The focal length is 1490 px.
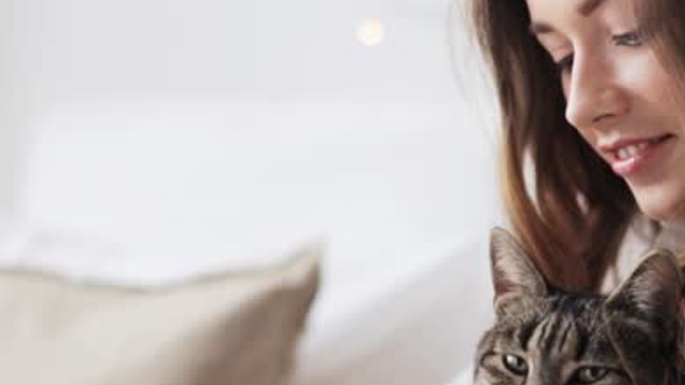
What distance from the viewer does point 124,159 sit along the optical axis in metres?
2.39

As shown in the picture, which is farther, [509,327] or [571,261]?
[571,261]

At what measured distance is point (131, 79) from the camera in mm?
2667

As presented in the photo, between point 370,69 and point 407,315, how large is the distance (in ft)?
1.79

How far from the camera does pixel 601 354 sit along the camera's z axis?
1050 millimetres

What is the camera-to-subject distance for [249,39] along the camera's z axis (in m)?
2.49

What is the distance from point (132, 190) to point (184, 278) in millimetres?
324

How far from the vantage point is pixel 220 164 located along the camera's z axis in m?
2.25

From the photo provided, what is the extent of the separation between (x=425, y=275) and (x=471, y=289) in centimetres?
6

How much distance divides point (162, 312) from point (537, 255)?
676mm

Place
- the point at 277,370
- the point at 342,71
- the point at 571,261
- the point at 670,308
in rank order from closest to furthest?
the point at 670,308 < the point at 571,261 < the point at 277,370 < the point at 342,71

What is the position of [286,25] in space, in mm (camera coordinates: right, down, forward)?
(-90, -270, 2436)

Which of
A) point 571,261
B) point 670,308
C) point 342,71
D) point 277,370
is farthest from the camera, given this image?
point 342,71

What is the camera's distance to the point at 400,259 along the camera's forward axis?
6.51 ft

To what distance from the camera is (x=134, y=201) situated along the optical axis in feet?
7.63

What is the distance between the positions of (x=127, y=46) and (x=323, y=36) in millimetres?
436

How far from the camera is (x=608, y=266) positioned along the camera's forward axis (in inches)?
54.2

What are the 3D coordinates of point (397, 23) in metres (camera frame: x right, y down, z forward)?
(0.08, -0.26, 2.29)

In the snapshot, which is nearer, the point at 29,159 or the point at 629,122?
the point at 629,122

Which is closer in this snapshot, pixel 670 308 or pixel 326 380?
pixel 670 308

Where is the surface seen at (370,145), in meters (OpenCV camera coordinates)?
(0.04, -0.07, 2.09)

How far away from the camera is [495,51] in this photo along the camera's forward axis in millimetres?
1333
